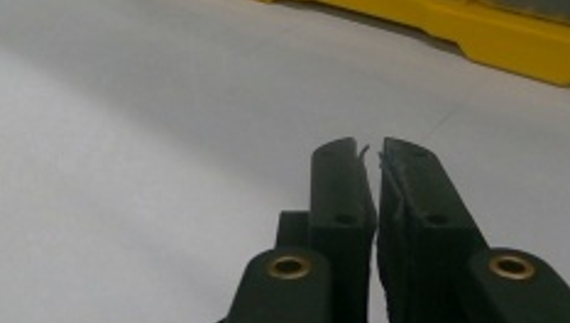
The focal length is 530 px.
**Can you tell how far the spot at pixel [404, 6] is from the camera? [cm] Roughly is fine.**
Approx. 28 cm

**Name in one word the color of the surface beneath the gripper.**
Gray

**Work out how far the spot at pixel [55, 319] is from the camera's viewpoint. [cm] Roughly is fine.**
Approx. 17 cm

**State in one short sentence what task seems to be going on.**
No clear task is visible; the empty gripper is just over a pale surface with a yellow object nearby.

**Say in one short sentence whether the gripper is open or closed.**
The gripper is nearly closed, with only a narrow gap between its fingers.

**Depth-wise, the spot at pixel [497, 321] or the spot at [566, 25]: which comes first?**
The spot at pixel [497, 321]

